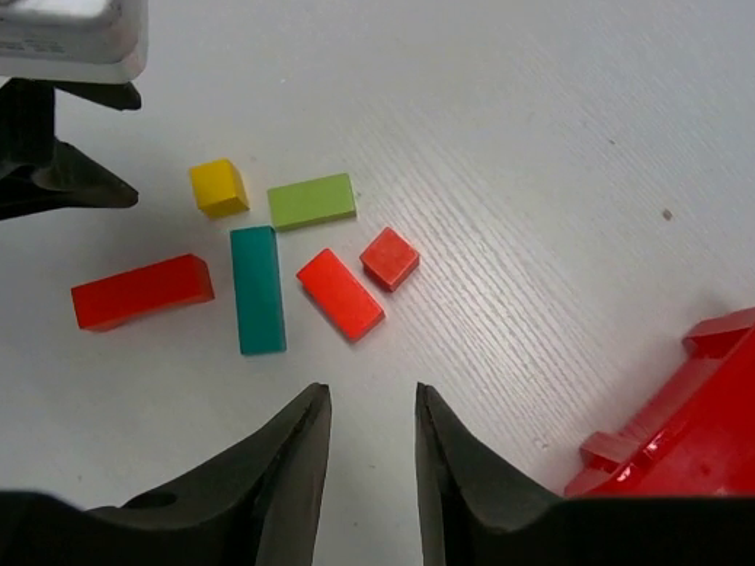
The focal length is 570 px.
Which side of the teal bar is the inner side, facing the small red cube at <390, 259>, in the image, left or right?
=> right
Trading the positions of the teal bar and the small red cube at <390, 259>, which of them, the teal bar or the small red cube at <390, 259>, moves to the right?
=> the teal bar
